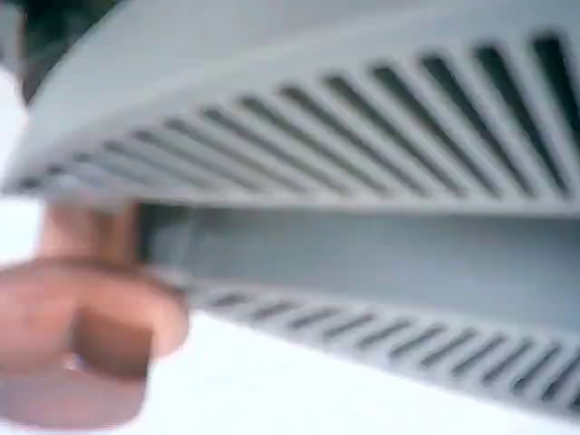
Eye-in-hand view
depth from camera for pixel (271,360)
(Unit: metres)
0.236 metres.
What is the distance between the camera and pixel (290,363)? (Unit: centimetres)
23.3 centimetres.
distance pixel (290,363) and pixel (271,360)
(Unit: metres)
0.012 metres.
